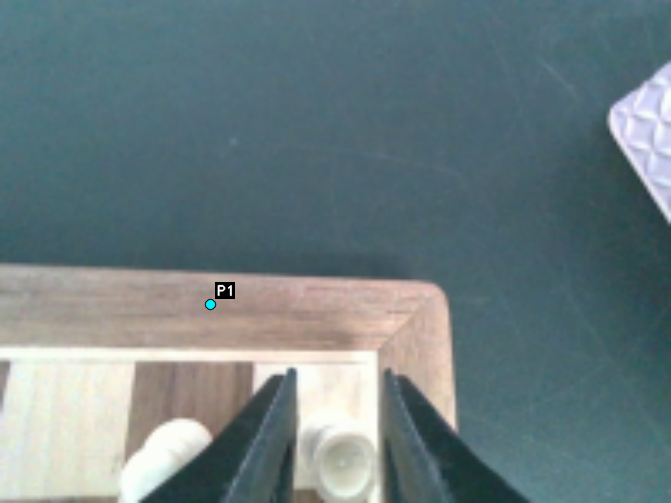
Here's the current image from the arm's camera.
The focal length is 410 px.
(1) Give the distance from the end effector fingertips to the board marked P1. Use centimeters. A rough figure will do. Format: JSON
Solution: {"answer_cm": 4}
